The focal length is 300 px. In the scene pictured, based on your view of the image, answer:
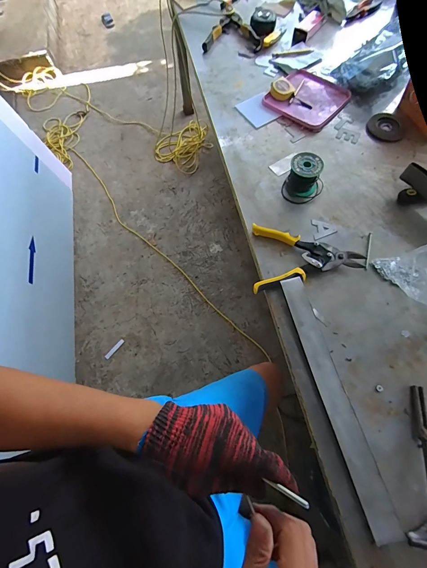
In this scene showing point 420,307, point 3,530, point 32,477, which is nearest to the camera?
point 3,530

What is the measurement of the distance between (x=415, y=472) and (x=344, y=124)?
30.93 inches

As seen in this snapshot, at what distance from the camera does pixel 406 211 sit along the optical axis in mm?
679

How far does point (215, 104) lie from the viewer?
0.85 meters

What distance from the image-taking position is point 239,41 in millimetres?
973

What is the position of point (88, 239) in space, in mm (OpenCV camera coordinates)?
(-649, -233, 1581)

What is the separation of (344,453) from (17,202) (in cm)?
138.8

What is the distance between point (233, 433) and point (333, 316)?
0.36 m

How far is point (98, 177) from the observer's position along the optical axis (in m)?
1.79

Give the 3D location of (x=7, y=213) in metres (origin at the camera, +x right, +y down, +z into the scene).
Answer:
(-0.796, -0.272, 1.176)

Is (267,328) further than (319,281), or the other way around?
(267,328)

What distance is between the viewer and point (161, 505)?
373 millimetres

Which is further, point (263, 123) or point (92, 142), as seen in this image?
point (92, 142)

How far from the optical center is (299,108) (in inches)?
32.64

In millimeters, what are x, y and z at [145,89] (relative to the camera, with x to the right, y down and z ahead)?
(-450, -1295, 2019)

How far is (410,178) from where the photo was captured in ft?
2.18

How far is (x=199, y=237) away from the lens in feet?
5.13

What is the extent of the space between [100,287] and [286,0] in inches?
53.35

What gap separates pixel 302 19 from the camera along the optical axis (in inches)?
39.28

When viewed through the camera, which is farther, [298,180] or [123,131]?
[123,131]

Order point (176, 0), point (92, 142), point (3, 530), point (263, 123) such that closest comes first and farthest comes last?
point (3, 530) < point (263, 123) < point (176, 0) < point (92, 142)

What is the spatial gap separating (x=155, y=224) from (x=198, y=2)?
89.9 centimetres

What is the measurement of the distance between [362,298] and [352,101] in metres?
0.61
